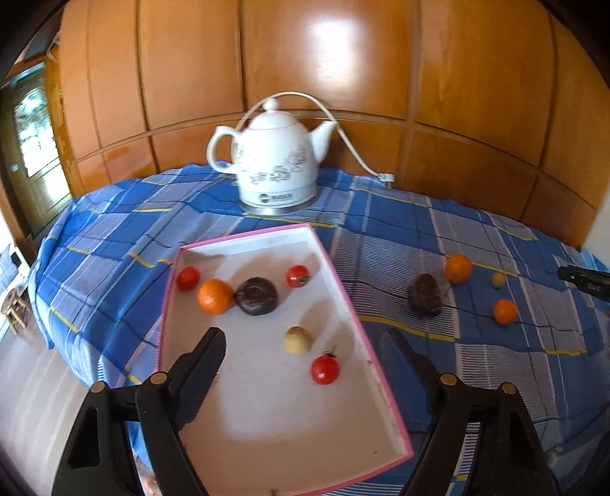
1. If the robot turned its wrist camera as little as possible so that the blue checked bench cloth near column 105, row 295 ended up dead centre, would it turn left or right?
left
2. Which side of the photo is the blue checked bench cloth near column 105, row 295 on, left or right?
left
